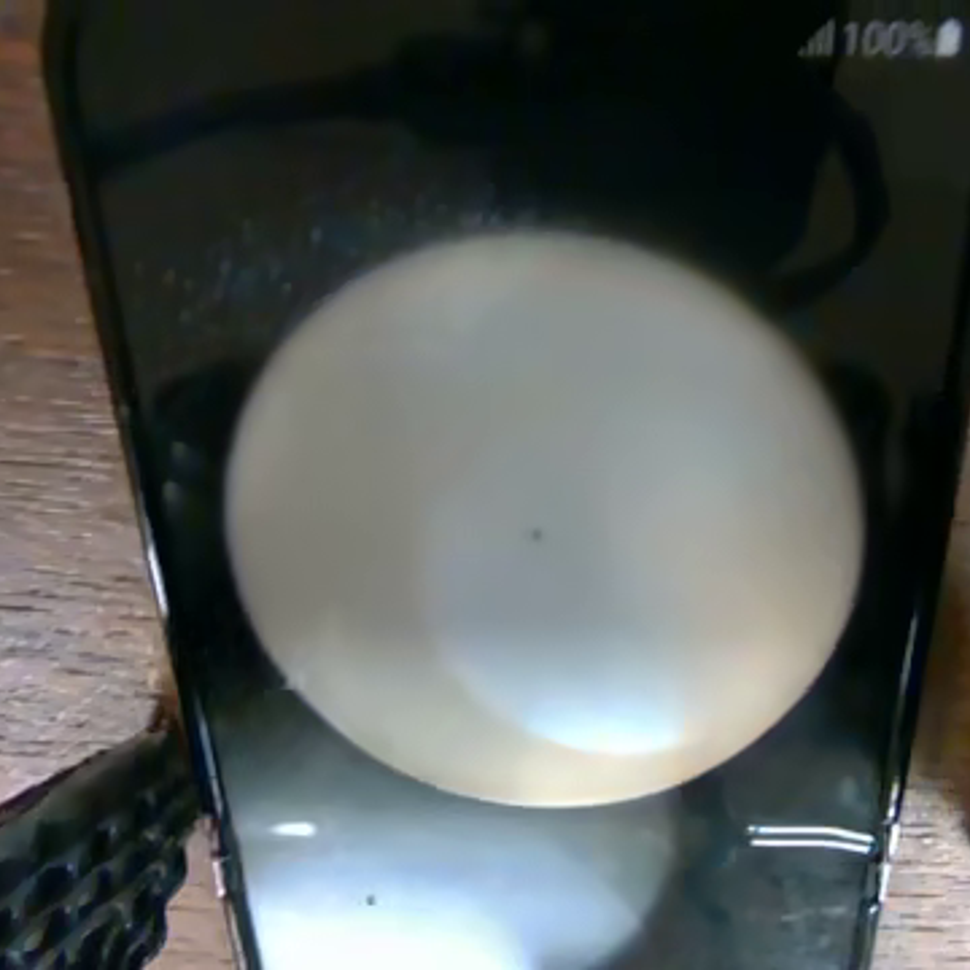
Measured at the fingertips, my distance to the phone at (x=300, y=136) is 7.1 centimeters.
